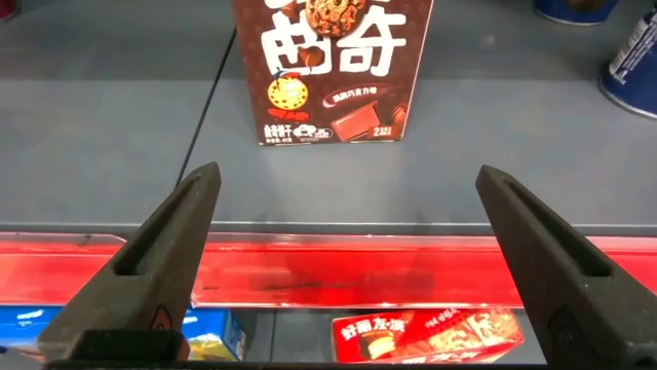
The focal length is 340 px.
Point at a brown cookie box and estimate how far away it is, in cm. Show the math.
Position in the image: (352, 70)
Endpoints: (246, 72), (416, 72)
Size in pixels = 416 - 246 = 170 px
Actual size ≈ 8.7 cm
Depth = focal length × actual size / size in pixels = 340 × 8.7 / 170 = 17.4 cm
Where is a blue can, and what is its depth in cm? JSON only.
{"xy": [628, 80], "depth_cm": 22.3}
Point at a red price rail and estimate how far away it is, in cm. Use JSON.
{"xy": [265, 270], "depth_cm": 17.5}
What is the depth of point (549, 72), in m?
0.256
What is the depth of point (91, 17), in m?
0.315
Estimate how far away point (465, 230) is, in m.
0.174
